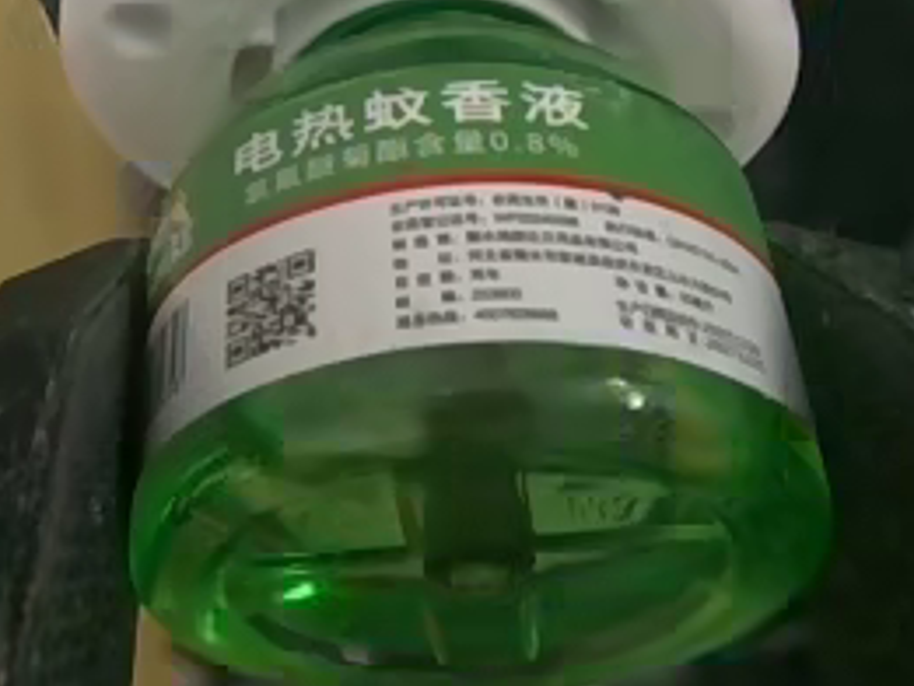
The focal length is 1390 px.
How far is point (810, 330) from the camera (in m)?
0.08
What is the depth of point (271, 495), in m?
0.07
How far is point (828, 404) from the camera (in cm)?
8.0
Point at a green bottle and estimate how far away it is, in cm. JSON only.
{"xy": [481, 411], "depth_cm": 7.0}
